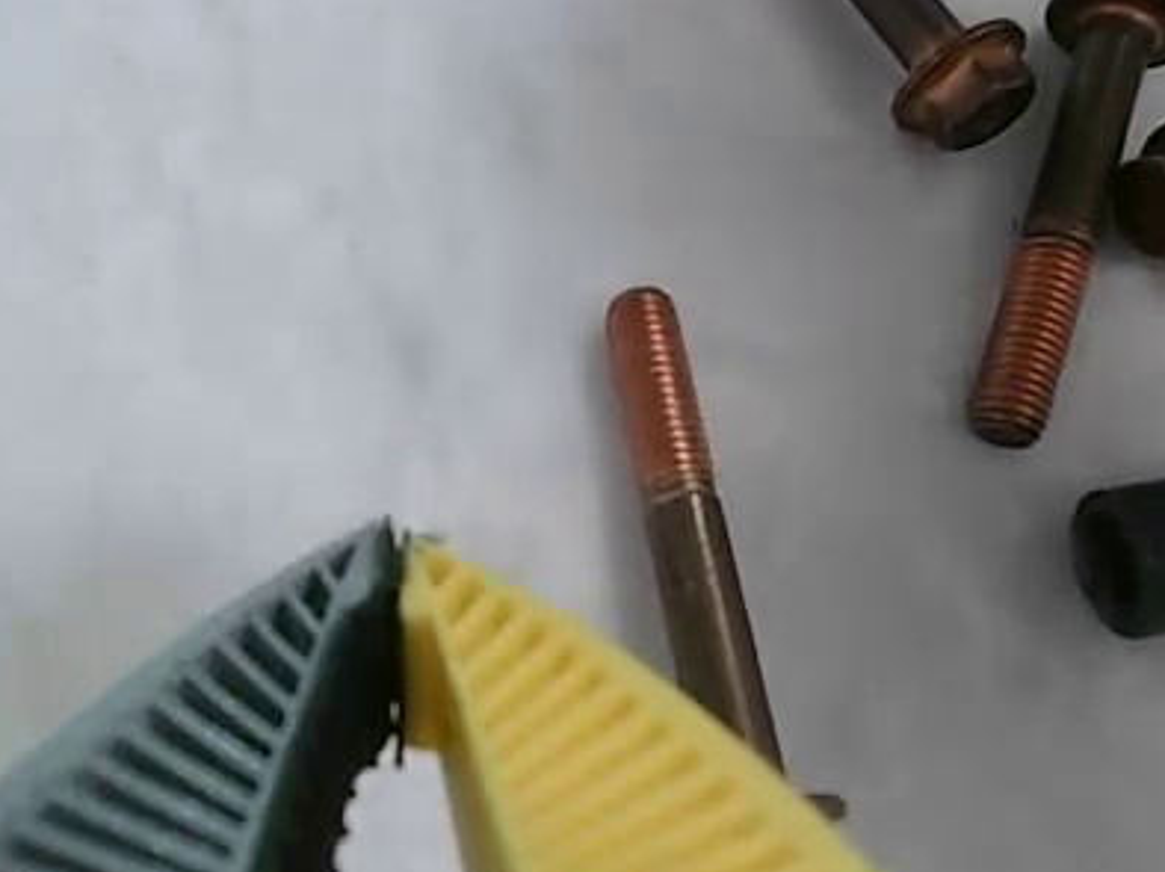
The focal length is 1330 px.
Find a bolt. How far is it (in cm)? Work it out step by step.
Location: (684, 509)
Edges: (649, 539), (724, 522)
Size in the image = √((724 - 649)² + (539 - 522)²) = 77 px
Real size ≈ 1.0 cm
Distance = focal length × real size / size in the image = 1330 × 1.0 / 77 = 17.3 cm
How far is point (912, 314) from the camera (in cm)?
19.0
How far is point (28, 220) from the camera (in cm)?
20.9
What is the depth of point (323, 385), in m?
0.194
